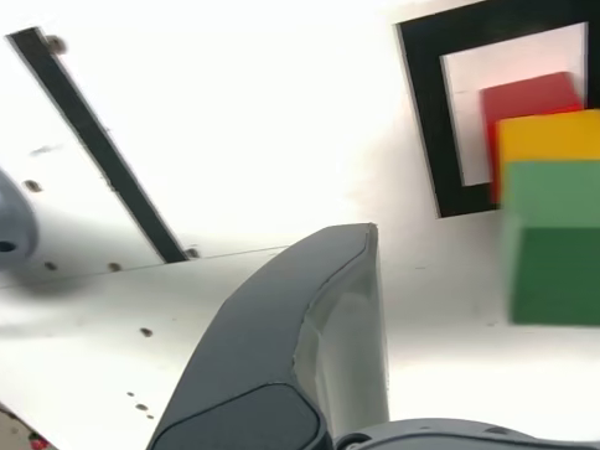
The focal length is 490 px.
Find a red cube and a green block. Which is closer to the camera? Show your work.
Red cube: pixel (551, 93), depth ~ 20.8 cm
Green block: pixel (583, 241), depth ~ 13.1 cm
Comparison: 13.1 < 20.8
Closer: green block
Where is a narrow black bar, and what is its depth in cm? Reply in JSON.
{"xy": [57, 83], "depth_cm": 25.4}
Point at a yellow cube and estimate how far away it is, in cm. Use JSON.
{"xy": [583, 135], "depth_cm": 17.3}
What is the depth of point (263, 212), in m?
0.292
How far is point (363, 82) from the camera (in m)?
0.234
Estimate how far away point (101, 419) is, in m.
0.483
